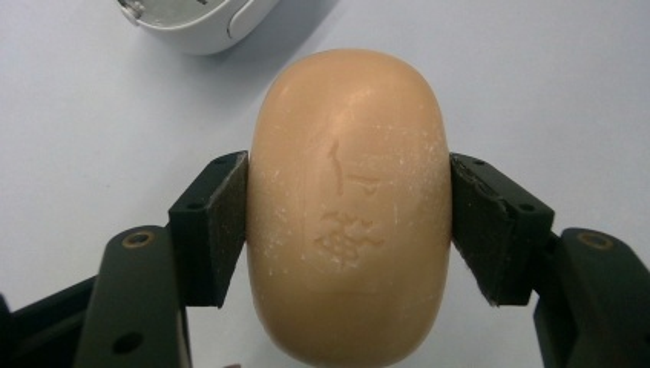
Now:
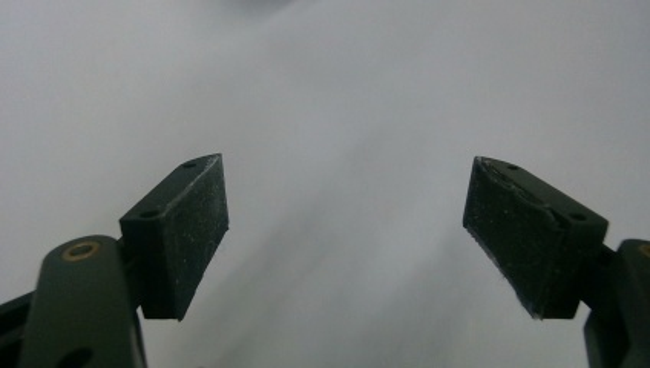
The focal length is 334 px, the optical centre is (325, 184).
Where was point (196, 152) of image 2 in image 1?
hidden
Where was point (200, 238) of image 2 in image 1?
on the gripper
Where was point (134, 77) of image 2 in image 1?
[129, 195]
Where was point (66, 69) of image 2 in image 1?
[70, 198]
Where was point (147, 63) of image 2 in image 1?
[137, 179]
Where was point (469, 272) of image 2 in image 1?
[446, 337]
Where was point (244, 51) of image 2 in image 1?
[220, 150]
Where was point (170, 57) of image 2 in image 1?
[156, 169]
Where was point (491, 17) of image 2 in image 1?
[455, 63]
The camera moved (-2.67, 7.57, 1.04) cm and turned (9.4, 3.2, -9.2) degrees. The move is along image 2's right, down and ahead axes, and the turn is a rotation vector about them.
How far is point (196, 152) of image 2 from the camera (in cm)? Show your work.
Match in image 1: hidden, so can't triangulate
Estimated depth ~ 16.4 cm
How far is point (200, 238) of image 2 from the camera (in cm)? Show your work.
Match in image 1: it moves with the camera, so can't triangulate
Estimated depth ~ 8.9 cm
